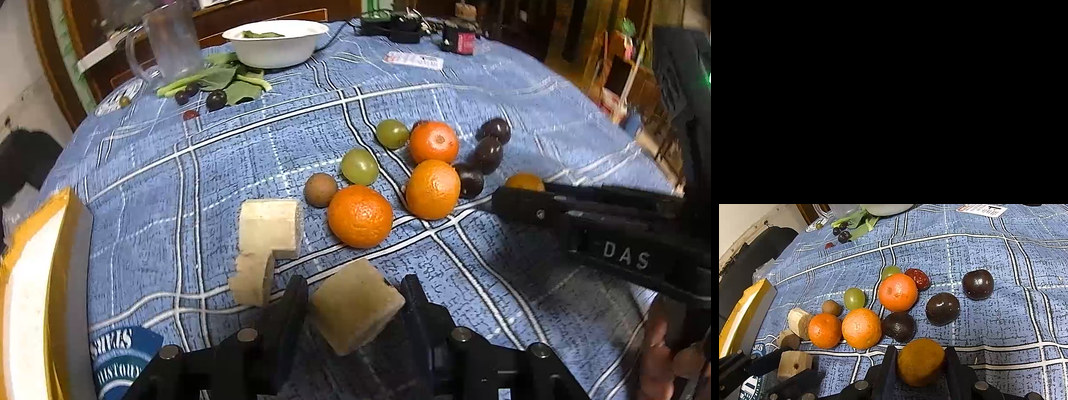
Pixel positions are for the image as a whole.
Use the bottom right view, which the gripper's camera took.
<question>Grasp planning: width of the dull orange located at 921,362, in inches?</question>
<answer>1.1 in.</answer>
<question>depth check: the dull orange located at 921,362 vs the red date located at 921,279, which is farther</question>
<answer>The red date.</answer>
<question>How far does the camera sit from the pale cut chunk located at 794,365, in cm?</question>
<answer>12.5 cm.</answer>
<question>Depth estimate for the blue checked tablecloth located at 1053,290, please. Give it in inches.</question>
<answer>5.4 in.</answer>
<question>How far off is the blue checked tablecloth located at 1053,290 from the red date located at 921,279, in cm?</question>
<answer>13.3 cm.</answer>
